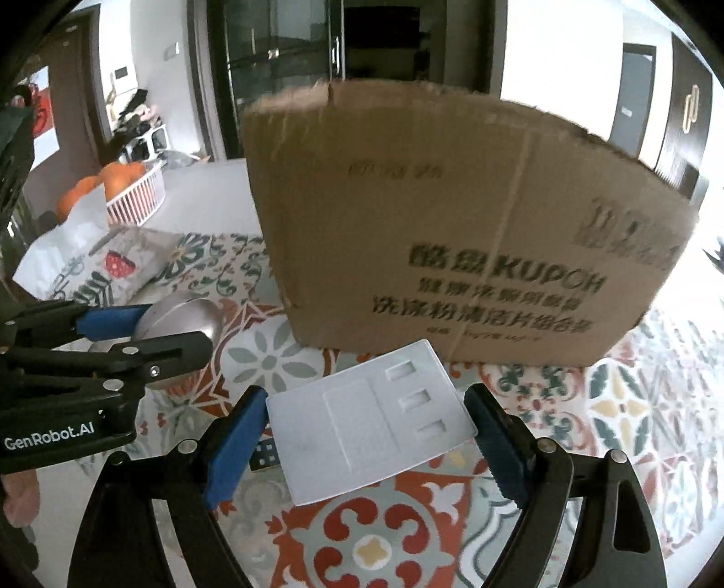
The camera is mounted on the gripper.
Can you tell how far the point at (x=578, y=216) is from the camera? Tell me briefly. That's 8.5 cm.
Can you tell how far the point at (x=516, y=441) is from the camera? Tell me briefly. That's 6.7 cm.
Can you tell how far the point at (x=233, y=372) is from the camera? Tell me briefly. That's 17.4 cm.
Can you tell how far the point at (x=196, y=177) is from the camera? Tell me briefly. That's 48.1 cm.
